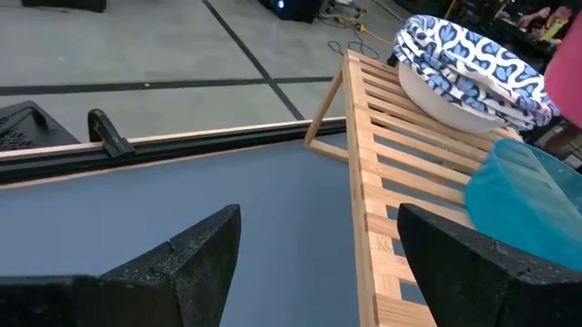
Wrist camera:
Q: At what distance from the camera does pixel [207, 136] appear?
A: Approximately 1.4 feet.
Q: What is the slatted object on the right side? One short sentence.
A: It is a wooden rack.
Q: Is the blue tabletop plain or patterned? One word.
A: Plain
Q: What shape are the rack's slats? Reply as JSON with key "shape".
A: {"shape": "long, straight and narrow"}
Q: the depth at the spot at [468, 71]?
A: 0.9 feet or so.
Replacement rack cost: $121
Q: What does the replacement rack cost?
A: It costs $121.
